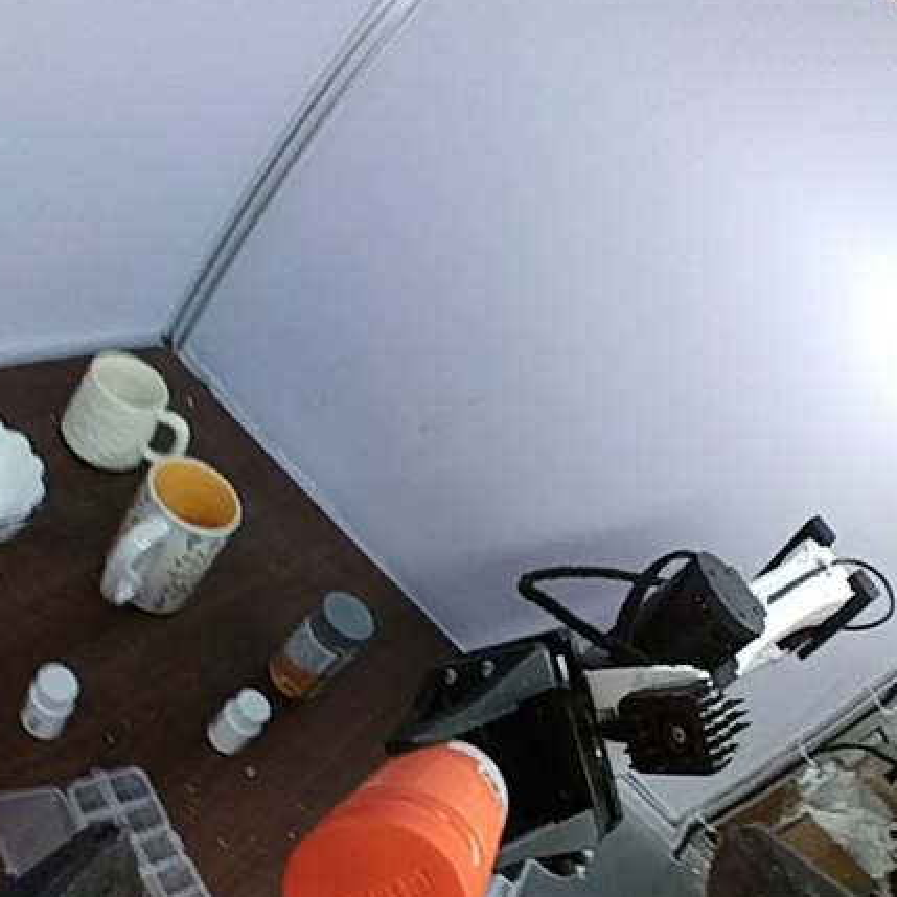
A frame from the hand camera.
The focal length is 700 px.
Vertical direction of the cream mug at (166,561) from the orange bottle at (389,877) in the frame: up
direction to move the cream mug to reach the orange bottle at (389,877), left or right: right
Moving the white bottle at (51,703) over to the orange bottle at (389,877) requires a horizontal shift in the frame to the right.
versus the orange bottle at (389,877), the cream mug in camera depth: farther
the white bottle at (51,703) is the destination; in depth from the camera, the orange bottle at (389,877) goes farther
the on-screen vertical direction for getting the cream mug to the white bottle at (51,703) is down
